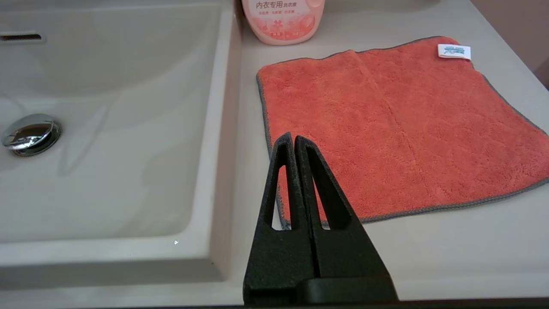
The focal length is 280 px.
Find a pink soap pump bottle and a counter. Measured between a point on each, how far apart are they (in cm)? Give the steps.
Pink soap pump bottle: at (283, 19), depth ≈ 33.9 cm
Counter: at (450, 244), depth ≈ 23.1 cm
Difference in the image plane ≈ 27.9 cm
Depth difference = 33.9 - 23.1 = 10.8 cm
Straight-line distance = sqrt(difference in the image plane^2 + depth difference^2) = sqrt(27.9^2 + 10.8^2) = 29.9 cm
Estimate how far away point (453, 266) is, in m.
0.222
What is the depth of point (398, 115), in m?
0.300
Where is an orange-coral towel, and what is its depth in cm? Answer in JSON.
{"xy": [394, 129], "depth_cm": 29.0}
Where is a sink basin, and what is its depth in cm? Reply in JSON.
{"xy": [107, 171], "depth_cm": 32.7}
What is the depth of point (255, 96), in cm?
32.8
